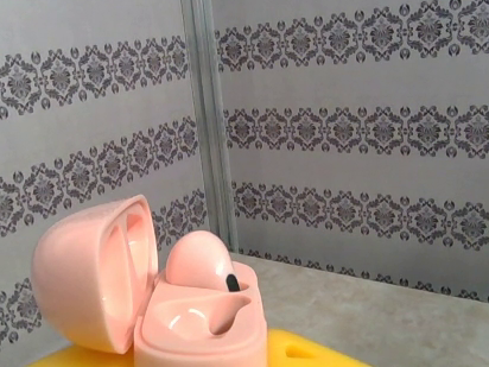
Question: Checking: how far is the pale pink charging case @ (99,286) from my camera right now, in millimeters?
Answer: About 65 mm

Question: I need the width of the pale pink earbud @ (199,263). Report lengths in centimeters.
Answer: About 1.2 cm

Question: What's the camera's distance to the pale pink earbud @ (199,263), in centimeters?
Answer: About 8.8 cm

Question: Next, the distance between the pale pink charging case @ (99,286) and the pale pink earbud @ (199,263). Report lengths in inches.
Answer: About 1.1 in

